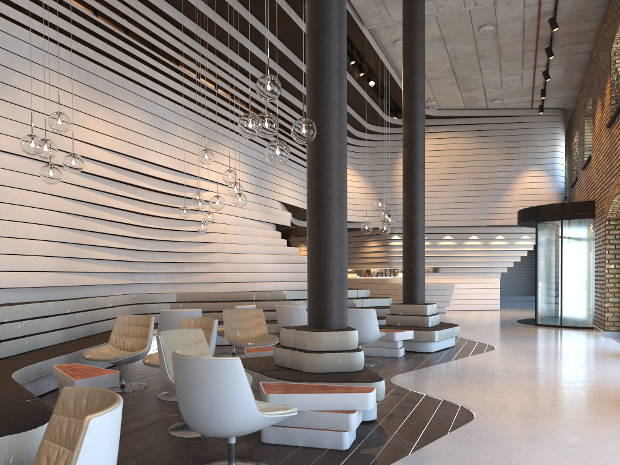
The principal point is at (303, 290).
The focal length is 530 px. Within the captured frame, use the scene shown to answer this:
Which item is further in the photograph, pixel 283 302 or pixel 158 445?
pixel 283 302

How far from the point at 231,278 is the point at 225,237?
0.78 metres

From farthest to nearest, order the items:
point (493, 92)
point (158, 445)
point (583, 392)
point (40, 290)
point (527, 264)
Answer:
1. point (527, 264)
2. point (493, 92)
3. point (40, 290)
4. point (583, 392)
5. point (158, 445)

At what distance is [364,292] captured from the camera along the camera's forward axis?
1094 centimetres

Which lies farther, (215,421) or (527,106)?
(527,106)

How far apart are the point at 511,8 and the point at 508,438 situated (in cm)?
906

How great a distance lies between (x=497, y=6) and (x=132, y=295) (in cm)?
840

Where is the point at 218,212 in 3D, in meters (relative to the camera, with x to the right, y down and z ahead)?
(-1.55, -1.40, 9.67)

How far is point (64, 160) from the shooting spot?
4413 millimetres

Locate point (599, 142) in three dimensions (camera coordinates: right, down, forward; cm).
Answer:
(604, -302, 1092)

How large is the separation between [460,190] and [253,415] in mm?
14887

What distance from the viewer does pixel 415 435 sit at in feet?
13.1

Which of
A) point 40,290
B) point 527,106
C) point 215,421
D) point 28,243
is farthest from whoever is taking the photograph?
point 527,106

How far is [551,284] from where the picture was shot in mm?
12035

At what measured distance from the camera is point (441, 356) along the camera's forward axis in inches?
307

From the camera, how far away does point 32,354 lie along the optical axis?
569 cm

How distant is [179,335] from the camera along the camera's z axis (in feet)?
14.4

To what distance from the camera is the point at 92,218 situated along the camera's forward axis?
7220 millimetres

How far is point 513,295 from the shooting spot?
31041 mm

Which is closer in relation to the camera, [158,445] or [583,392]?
[158,445]

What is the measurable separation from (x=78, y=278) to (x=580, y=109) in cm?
1354

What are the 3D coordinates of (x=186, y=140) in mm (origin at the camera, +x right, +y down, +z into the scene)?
(-1918, -2460, 8750)

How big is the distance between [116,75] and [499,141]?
12.5 m
